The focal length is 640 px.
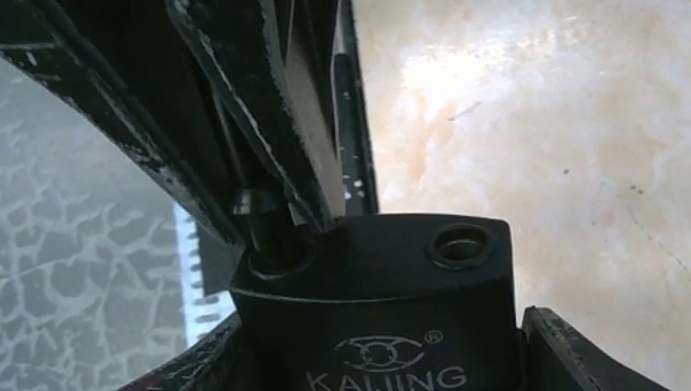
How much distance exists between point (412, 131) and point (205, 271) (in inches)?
6.12

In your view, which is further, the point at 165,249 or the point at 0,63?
the point at 0,63

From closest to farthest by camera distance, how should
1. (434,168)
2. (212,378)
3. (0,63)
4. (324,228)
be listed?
(212,378)
(324,228)
(434,168)
(0,63)

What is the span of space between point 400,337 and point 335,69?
0.30 metres

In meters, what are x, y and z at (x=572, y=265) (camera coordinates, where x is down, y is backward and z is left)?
(0.037, -0.326, -0.121)

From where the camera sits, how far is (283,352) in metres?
0.12

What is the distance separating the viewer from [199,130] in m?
0.10

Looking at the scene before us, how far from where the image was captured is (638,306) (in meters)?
0.31

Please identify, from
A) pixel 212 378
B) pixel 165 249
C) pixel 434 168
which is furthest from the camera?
pixel 165 249

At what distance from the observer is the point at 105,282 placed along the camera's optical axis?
0.44m

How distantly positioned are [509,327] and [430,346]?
0.01m

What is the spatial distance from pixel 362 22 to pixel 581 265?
196 mm

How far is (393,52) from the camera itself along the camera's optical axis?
386mm

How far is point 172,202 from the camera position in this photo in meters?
0.42

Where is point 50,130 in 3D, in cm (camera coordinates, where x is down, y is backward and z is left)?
(-4.5, -47.2, 20.3)

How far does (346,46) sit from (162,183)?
0.31 m

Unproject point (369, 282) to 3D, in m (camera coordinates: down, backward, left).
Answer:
(0.015, -0.112, -0.005)

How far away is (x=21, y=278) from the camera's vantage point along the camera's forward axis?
46.3 centimetres

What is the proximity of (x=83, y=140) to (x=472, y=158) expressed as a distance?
0.885ft

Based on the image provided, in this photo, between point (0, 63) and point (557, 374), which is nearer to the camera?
point (557, 374)

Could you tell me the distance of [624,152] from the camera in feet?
1.06

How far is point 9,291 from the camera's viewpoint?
0.47 m
